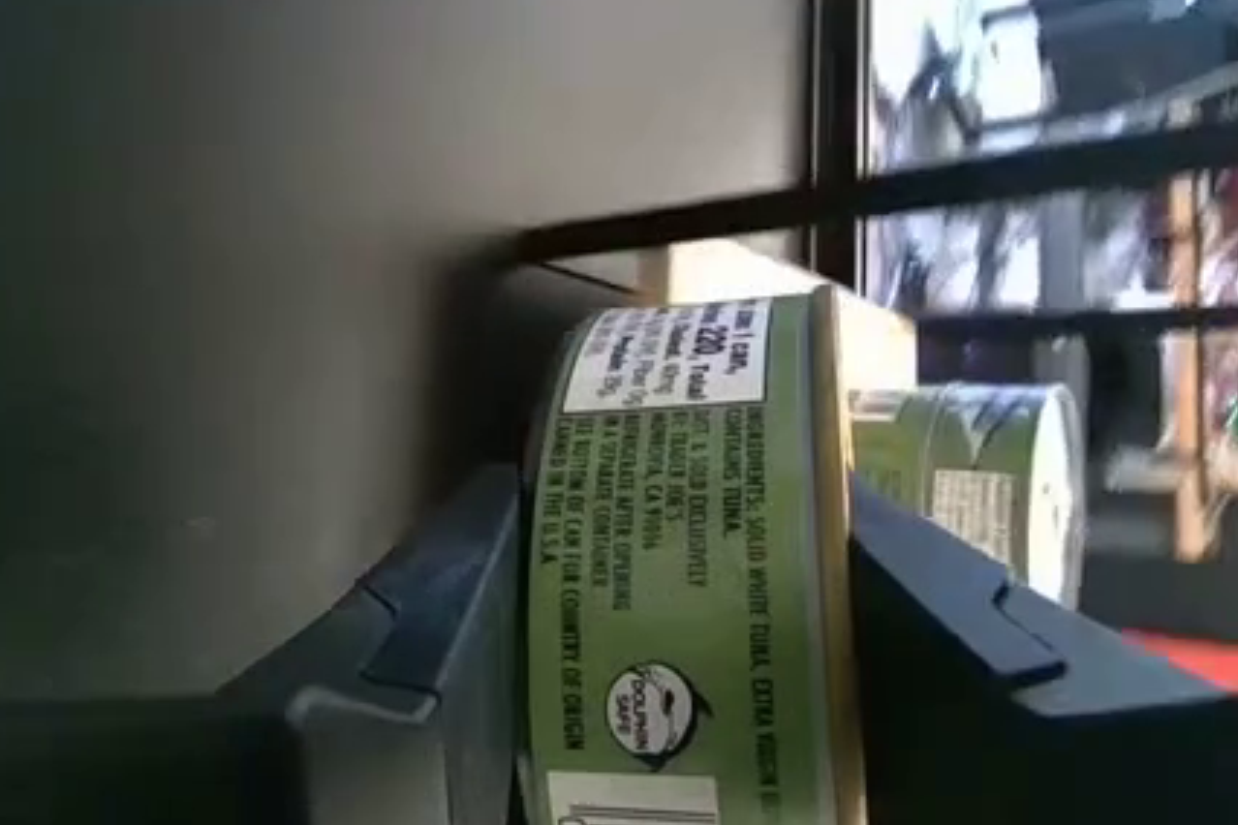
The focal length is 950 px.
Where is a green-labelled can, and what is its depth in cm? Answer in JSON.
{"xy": [675, 774], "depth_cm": 8.4}
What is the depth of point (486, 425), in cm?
24.8
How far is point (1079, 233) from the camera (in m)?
2.56
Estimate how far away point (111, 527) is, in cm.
16.7
